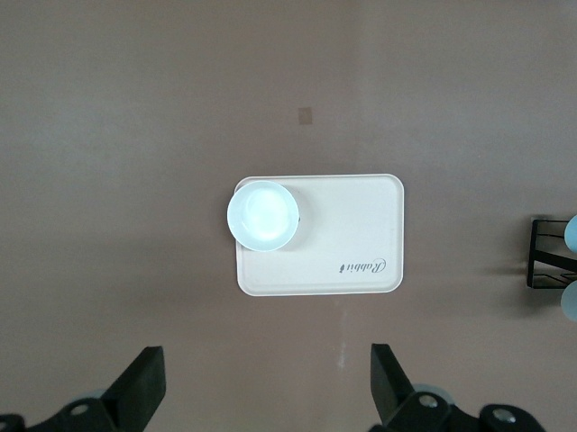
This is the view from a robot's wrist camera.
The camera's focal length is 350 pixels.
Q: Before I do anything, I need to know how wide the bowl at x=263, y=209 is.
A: The bowl at x=263, y=209 measures 12.0 cm across.
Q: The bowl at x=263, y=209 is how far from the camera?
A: In this image, the depth of the bowl at x=263, y=209 is roughly 61.6 cm.
